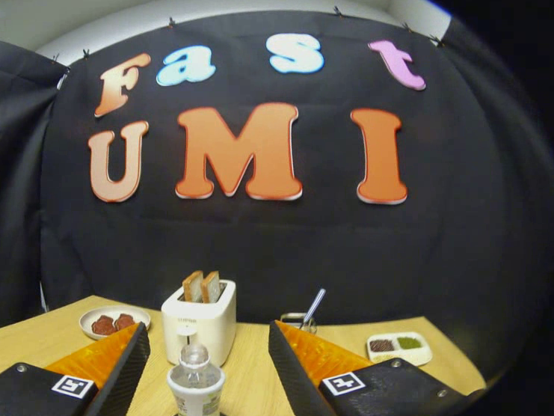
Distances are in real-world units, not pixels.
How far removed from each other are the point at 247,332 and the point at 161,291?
288mm

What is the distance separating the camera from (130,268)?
603mm

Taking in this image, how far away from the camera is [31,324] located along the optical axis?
301 millimetres

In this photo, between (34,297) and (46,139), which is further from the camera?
(46,139)

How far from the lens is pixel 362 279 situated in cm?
55.8

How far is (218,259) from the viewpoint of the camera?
0.58 meters

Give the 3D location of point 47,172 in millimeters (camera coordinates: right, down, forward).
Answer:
(-896, -198, 655)

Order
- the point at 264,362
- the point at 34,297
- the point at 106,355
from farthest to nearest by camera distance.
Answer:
the point at 34,297 → the point at 264,362 → the point at 106,355

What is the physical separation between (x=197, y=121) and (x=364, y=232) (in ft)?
1.71

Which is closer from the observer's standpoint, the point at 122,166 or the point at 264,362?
the point at 264,362

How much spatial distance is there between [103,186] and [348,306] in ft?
2.66

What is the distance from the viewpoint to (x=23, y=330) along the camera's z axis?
26.6 centimetres

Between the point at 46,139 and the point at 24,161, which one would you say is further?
the point at 46,139

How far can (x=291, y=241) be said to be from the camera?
1.854 feet

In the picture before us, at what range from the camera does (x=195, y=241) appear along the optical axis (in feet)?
1.91

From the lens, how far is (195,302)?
1.208 ft

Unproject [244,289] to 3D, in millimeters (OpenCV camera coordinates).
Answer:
(-74, 231, 571)

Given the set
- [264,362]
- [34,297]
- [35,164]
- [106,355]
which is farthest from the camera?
[35,164]

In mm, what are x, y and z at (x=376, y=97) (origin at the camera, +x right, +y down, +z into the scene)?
(293, -338, 564)

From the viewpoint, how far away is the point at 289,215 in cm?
56.6

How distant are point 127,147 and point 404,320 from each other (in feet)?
3.23

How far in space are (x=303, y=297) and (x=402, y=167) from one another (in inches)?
17.31

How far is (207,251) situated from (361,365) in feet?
1.77
